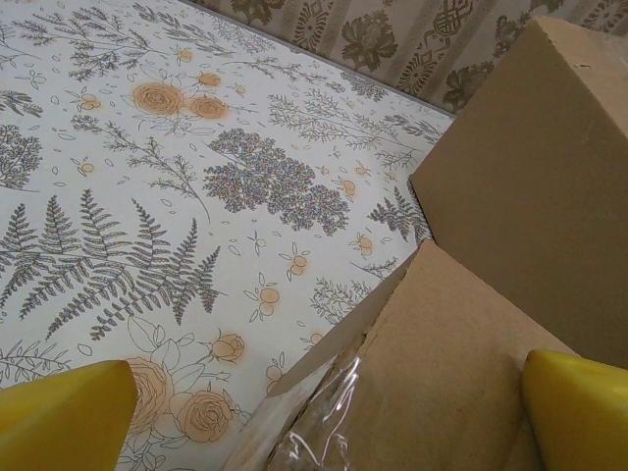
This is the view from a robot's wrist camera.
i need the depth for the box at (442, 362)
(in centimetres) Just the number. 9.1
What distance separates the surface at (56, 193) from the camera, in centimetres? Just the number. 23.9
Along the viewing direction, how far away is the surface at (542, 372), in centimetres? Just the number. 8.4
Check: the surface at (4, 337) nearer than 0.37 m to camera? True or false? true
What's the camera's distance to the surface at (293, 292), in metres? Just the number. 0.256
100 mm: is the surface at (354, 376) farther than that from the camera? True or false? false
